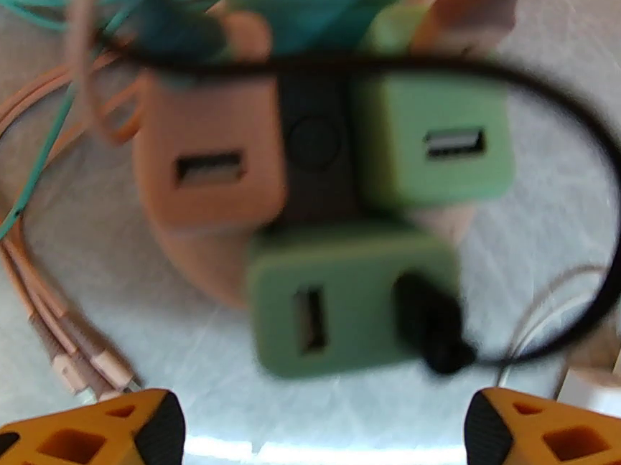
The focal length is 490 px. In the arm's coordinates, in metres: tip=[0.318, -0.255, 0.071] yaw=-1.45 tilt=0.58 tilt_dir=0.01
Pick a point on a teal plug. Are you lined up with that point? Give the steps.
Teal plug: pixel (319, 284)
Where the gripper would land: (271, 325)
Error right in the picture ≈ 0.005 m
Error up in the picture ≈ 0.025 m
Picture right, in the arm's axes = (cos(yaw), sin(yaw)) = (cos(-1.45), sin(-1.45)) = (0.121, -0.993)
Picture up, in the arm's axes = (-sin(yaw), cos(yaw)) = (0.993, 0.121)
Move = error right × picture right + error up × picture up = 0.005 × (0.121, -0.993) + 0.025 × (0.993, 0.121) = (0.025, -0.002) m
Goal = tip + move = (0.318, -0.255) + (0.025, -0.002) = (0.343, -0.257) m
Length of the move = √(0.025² + (-0.002)²) = 0.025 m
Lined up (within 0.02 m)? 0.025 ≥ 0.02, so no
